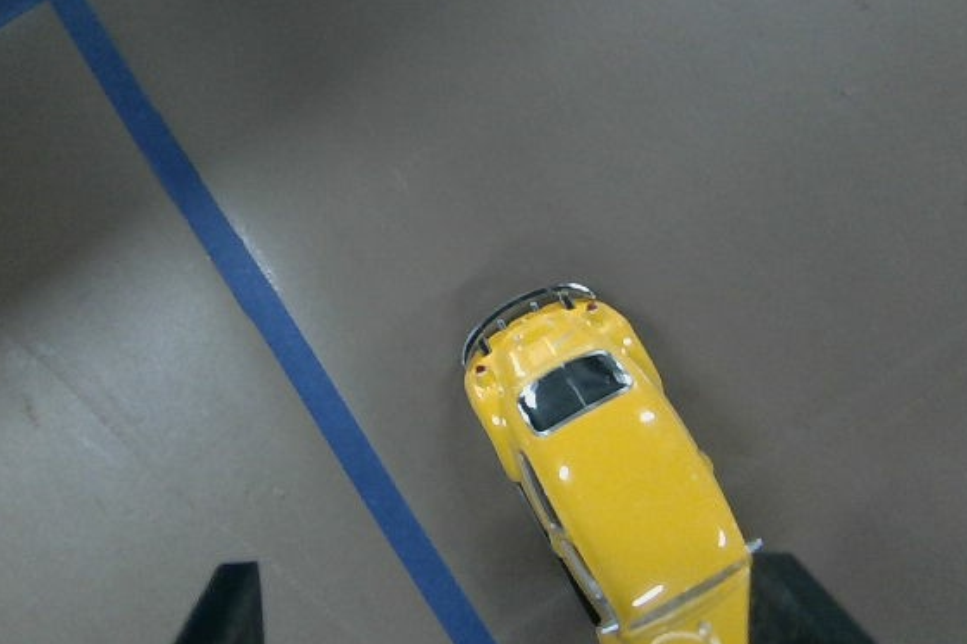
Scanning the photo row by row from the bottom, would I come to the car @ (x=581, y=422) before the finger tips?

No.

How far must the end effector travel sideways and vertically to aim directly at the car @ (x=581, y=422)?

Right: 2.1 cm, up: 2.4 cm.

